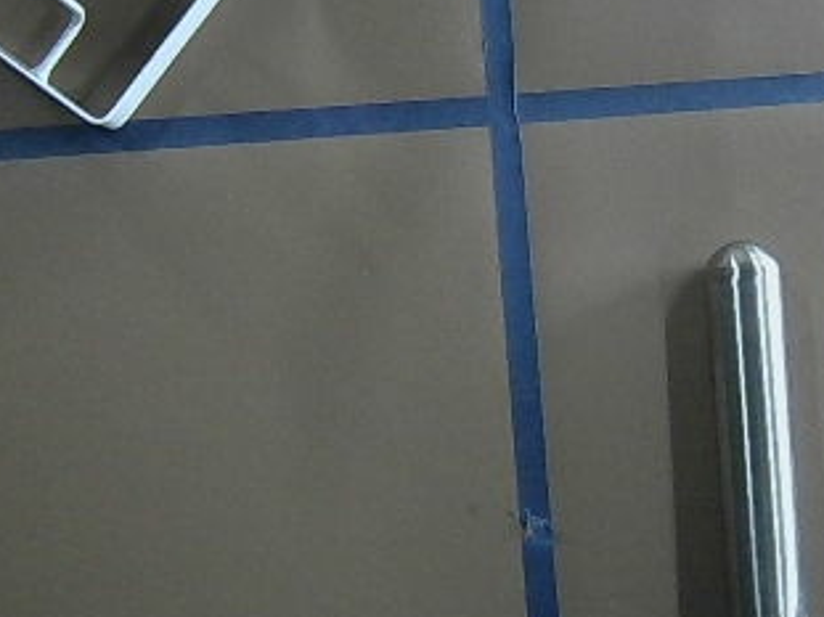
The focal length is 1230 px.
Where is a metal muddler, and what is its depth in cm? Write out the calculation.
Pixel: (745, 305)
Edge pixels: (729, 548), (797, 544)
Apparent span = sqrt((797 - 729)^2 + (548 - 544)^2) = 68 px
Real span: about 2.1 cm
Depth = focal length * real span / apparent span = 1230 * 2.1 / 68 = 38.0 cm
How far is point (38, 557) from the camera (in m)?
0.377
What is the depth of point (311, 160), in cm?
39.1
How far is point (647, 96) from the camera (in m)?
0.399
